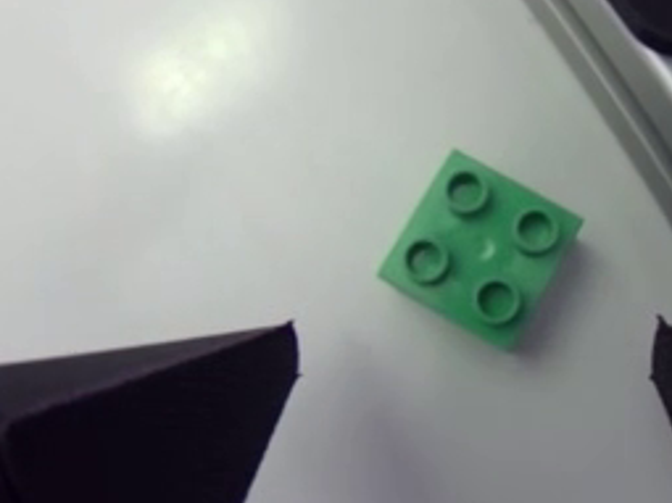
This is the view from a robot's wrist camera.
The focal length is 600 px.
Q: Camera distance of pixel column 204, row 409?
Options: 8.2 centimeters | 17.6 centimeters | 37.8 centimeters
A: 8.2 centimeters
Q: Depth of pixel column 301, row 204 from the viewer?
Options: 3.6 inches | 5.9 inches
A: 5.9 inches
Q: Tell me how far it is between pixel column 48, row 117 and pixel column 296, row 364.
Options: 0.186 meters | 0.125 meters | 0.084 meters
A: 0.125 meters
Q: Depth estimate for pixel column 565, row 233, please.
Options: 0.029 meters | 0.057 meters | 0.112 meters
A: 0.112 meters
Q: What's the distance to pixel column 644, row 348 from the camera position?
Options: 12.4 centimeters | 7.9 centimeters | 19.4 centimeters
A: 12.4 centimeters
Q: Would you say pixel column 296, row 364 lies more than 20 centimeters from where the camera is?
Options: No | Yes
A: No
